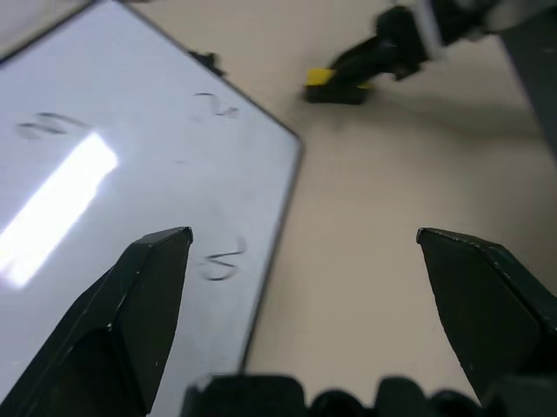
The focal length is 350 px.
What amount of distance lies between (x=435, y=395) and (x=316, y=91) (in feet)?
1.097

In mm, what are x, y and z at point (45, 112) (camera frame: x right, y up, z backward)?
(-128, 55, -188)

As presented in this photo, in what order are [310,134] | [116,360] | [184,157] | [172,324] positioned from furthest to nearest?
[310,134] → [184,157] → [172,324] → [116,360]

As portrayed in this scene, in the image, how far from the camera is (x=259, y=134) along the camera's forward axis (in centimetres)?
29.4

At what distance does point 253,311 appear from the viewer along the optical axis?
21.9 centimetres

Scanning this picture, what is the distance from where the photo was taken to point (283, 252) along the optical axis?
249 millimetres

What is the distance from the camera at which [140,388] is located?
0.066 meters

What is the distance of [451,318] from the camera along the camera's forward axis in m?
0.086

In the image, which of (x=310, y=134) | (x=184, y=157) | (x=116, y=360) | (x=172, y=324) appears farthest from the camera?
(x=310, y=134)

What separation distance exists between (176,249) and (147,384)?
33 millimetres

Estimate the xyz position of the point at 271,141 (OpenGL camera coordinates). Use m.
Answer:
(-0.006, 0.061, -0.299)

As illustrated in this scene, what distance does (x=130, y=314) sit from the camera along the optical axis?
63 mm

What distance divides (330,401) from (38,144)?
0.634 ft

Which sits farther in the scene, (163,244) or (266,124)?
(266,124)

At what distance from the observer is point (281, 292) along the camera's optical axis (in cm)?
22.9

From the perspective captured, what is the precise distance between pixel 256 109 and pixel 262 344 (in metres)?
0.198

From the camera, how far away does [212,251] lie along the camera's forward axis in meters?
0.222

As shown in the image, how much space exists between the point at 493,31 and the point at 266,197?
23.3 cm

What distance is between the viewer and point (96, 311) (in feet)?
0.199

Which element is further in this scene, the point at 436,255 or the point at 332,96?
the point at 332,96

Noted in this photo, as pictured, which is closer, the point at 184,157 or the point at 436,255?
the point at 436,255

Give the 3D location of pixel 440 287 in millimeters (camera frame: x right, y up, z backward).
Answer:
(44, -21, -91)

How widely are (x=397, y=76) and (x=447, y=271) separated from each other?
28.3 centimetres
